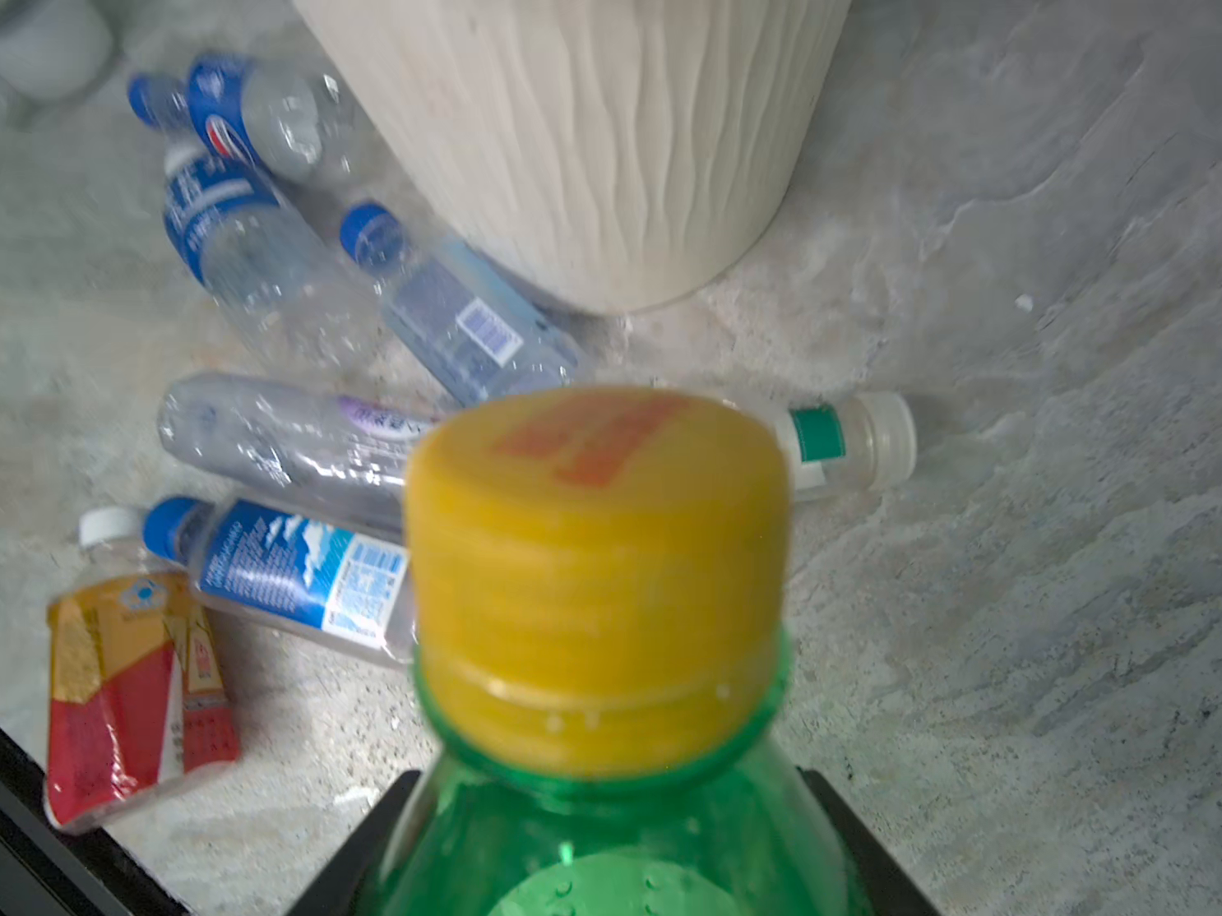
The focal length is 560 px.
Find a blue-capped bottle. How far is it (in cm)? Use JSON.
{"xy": [466, 323], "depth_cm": 25.7}
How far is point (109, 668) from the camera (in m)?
0.238
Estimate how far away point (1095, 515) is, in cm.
26.0
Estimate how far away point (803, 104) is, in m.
0.237
